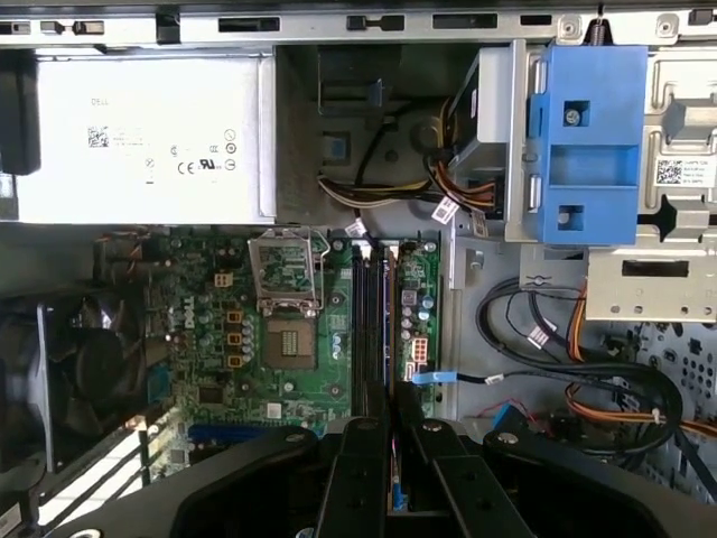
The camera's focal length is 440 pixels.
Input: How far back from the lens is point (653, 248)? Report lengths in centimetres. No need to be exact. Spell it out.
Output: twenty centimetres
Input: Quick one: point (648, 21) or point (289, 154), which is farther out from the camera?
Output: point (289, 154)
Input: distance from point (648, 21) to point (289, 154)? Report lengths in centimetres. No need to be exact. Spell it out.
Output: seventeen centimetres
